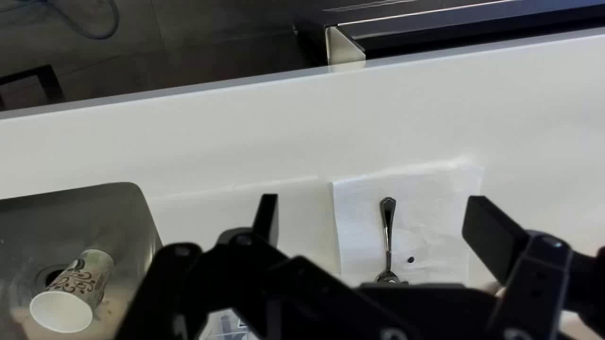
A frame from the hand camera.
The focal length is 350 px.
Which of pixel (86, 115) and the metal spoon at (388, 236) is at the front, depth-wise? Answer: Pixel (86, 115).
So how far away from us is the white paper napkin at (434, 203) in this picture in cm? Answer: About 43.7 centimeters.
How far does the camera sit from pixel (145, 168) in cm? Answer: About 38.5 centimeters.
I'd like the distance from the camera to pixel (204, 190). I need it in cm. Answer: About 40.3 centimeters.
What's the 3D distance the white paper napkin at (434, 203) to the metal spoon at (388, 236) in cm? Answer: About 7.2 centimeters.
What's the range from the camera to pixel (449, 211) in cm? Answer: About 44.5 centimeters.
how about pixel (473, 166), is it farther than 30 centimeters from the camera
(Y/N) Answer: Y.
